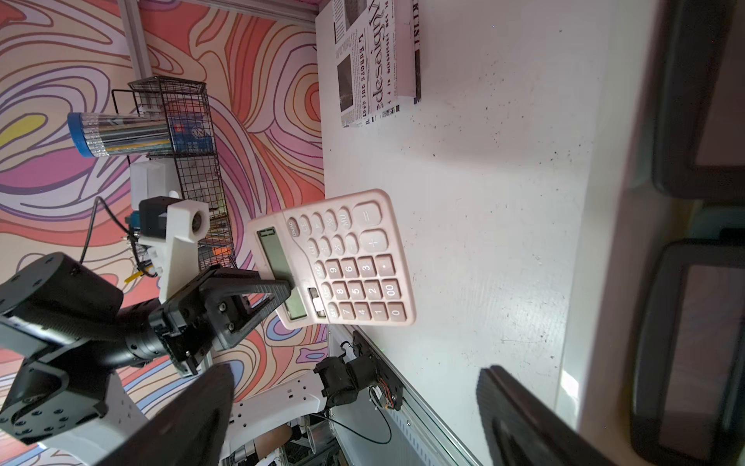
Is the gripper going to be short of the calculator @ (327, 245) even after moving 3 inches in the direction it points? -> Yes.
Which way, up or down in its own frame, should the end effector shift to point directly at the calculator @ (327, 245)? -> The gripper should go down.
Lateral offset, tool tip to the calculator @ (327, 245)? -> Estimate: 3.3 centimeters left.
